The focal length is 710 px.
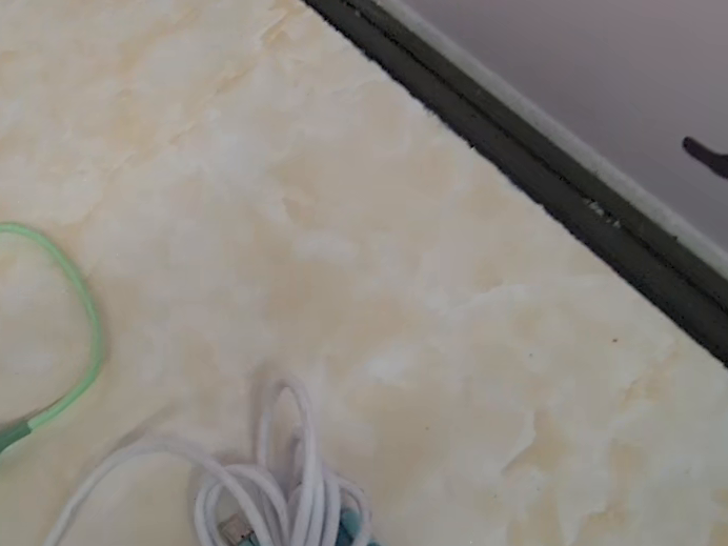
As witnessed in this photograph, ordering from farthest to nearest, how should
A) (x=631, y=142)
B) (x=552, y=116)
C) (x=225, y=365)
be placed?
(x=552, y=116) → (x=631, y=142) → (x=225, y=365)

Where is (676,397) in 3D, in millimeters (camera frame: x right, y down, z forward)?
(100, 42, 271)

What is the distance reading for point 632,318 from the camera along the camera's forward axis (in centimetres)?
28.8

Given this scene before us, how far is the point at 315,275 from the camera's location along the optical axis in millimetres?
294

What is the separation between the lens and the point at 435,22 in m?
0.43

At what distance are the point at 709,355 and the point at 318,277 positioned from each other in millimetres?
137

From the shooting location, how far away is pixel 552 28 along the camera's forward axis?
0.38m

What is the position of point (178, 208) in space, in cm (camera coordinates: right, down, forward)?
(-8.4, -2.7, 31.2)

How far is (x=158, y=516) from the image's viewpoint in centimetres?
23.5

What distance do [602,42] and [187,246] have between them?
197mm

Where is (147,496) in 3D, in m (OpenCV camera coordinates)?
(-0.078, 0.075, 0.238)

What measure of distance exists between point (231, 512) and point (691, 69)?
24.2 centimetres

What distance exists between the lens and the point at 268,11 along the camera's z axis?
0.38 meters

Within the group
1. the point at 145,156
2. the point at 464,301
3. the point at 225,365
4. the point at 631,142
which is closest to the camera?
the point at 225,365

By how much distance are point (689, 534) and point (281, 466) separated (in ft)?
0.42

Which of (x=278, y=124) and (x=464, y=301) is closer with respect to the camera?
(x=464, y=301)

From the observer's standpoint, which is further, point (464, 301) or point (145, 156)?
point (145, 156)

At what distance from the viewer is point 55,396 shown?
0.26 meters

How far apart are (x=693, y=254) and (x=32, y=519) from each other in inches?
11.65

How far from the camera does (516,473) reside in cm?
25.3

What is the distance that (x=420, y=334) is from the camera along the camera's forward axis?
0.921ft

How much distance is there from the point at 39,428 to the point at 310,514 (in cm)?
11.0
